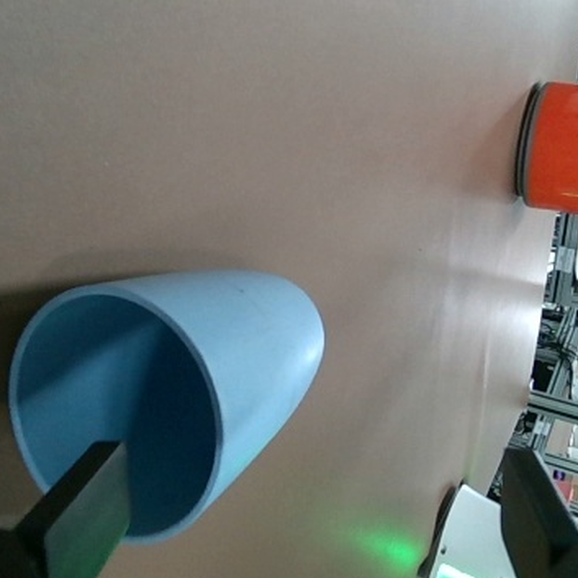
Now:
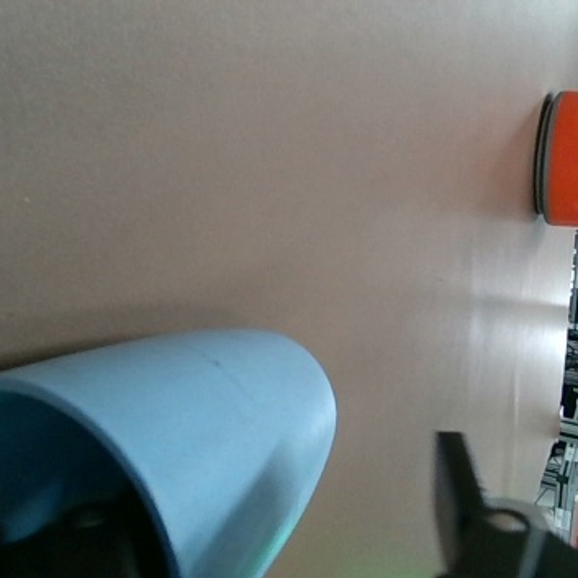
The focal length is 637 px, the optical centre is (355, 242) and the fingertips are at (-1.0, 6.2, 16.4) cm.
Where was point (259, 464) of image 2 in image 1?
[273, 363]
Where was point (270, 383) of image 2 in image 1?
[279, 308]
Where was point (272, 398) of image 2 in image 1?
[280, 319]
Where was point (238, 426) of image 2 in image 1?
[258, 334]
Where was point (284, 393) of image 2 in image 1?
[288, 317]
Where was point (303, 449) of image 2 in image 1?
[300, 359]
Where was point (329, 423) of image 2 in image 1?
[319, 350]
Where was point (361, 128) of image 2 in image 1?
[357, 111]
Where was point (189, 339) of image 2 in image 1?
[219, 274]
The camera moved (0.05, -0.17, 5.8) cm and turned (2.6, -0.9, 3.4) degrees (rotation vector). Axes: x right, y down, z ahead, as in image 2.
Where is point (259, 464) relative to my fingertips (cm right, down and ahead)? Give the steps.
In image 1: (273, 363)
Lens distortion: small
Corrected for the turn = (273, 363) rotated by (-2.6, 0.9, -3.4) degrees = (291, 397)
Disparity in y = 397 - 464 = -67 px
Pixels from centre = 397 - 242 = 155 px
Depth = (focal length * move down - pixels from centre * move ahead) / disparity = (637 * (-0.17) - 155 * 5.8) / (-67) = (-108.29 - 899) / (-67) = -1007.29 / (-67) = 15.0 cm
Right of the camera = (x - centre x) * depth / focal length = (259 - 355) * 15.0 / 637 = -2.3 cm
Down from the camera = (y - centre y) * depth / focal length = (464 - 242) * 15.0 / 637 = 5.2 cm
From the fingertips = (right, down, depth) - fingertips = (-2.3, 5.2, 15.0) - (-1.0, 6.2, 16.4) = (-1.3, -1.0, -1.4) cm
Would the fingertips close on that exact spot? maybe
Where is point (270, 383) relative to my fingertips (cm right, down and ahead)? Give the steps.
In image 1: (279, 308)
Lens distortion: small
Corrected for the turn = (279, 308) rotated by (-2.6, 0.9, -3.4) degrees = (294, 341)
Disparity in y = 341 - 383 = -42 px
Pixels from centre = 341 - 242 = 99 px
Depth = (focal length * move down - pixels from centre * move ahead) / disparity = (637 * (-0.17) - 99 * 5.8) / (-42) = (-108.29 - 574.2) / (-42) = -682.49 / (-42) = 16.2 cm
Right of the camera = (x - centre x) * depth / focal length = (270 - 355) * 16.2 / 637 = -2.2 cm
Down from the camera = (y - centre y) * depth / focal length = (383 - 242) * 16.2 / 637 = 3.6 cm
From the fingertips = (right, down, depth) - fingertips = (-2.2, 3.6, 16.2) - (-1.0, 6.2, 16.4) = (-1.2, -2.6, -0.2) cm
Would the fingertips close on that exact spot? no
